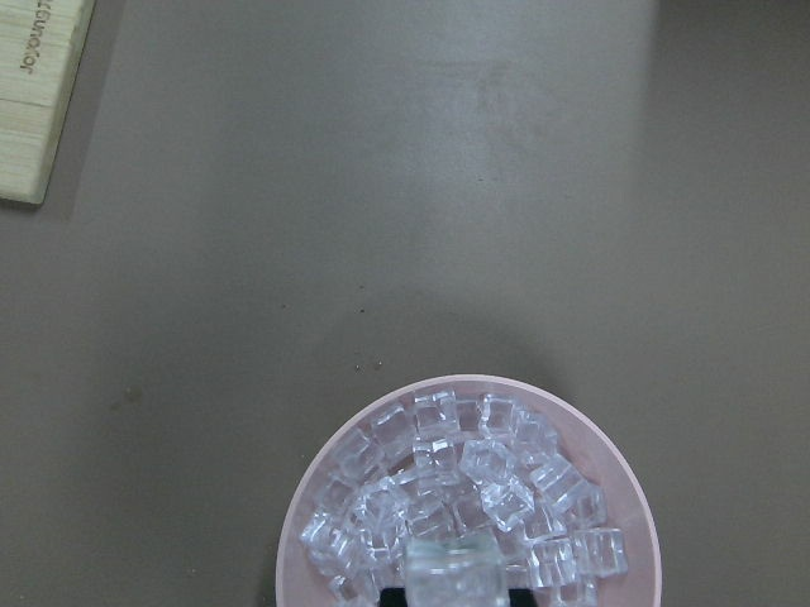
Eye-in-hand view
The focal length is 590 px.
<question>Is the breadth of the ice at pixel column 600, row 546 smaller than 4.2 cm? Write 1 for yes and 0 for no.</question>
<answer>1</answer>
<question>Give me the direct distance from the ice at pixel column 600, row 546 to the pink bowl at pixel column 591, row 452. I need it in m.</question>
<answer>0.056</answer>
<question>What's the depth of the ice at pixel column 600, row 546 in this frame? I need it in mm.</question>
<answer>332</answer>
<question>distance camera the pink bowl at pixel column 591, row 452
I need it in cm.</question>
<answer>32.6</answer>
